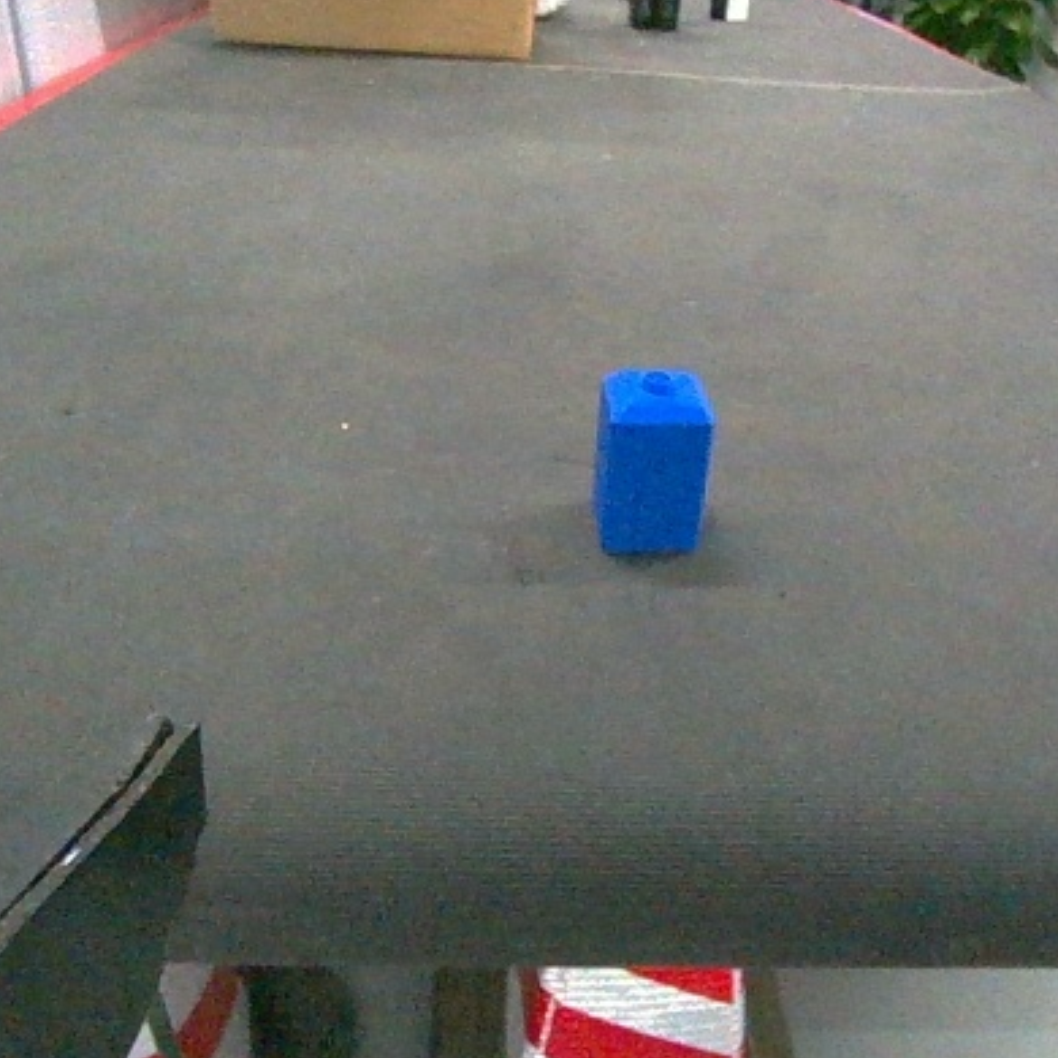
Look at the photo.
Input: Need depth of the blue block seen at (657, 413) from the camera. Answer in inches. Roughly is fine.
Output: approximately 19 in
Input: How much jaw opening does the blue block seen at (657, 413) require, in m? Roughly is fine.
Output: approximately 0.05 m
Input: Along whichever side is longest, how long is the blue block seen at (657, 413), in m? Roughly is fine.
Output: approximately 0.08 m
